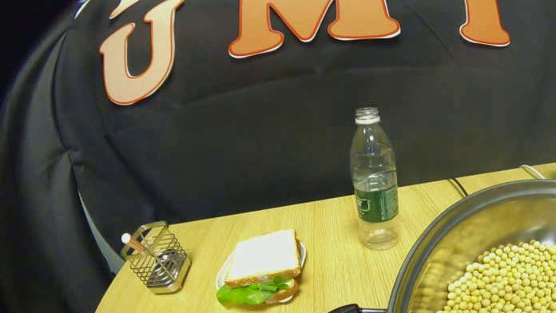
- point (287, 103) observed depth (m): 0.53
- camera proximity the steel pot at (531, 217) vs point (454, 87): steel pot at (531, 217)
- point (229, 108) observed depth (m): 0.55
- point (354, 65) depth value (m): 0.48
- camera range to point (308, 115) (m): 0.54
